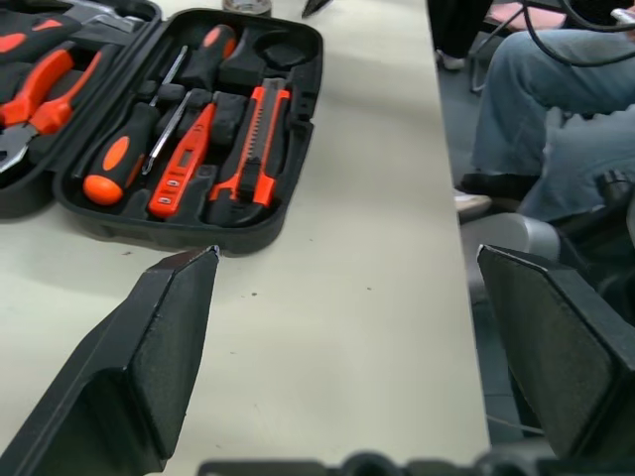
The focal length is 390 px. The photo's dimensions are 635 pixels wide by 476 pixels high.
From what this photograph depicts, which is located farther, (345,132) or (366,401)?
(345,132)

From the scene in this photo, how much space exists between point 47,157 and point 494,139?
3.604 feet

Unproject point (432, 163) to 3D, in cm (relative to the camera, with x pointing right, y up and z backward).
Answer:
(8.8, 5.9, -29.8)

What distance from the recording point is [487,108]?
104.4 centimetres

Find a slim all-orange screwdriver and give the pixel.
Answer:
(185,164)

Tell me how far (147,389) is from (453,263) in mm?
216

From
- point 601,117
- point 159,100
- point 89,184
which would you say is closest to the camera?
point 89,184

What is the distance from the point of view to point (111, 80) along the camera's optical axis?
276 mm

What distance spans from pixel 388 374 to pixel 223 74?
252 mm

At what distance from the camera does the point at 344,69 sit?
0.359 m

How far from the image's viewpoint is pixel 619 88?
34.55 inches

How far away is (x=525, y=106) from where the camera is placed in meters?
0.979

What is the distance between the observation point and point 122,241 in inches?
9.07

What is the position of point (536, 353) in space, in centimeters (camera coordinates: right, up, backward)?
(4.4, -2.3, -7.8)

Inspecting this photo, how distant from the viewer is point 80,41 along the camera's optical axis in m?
0.303

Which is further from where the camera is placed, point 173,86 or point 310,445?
point 173,86

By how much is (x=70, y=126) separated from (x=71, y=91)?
1.41 inches

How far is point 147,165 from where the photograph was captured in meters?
0.250
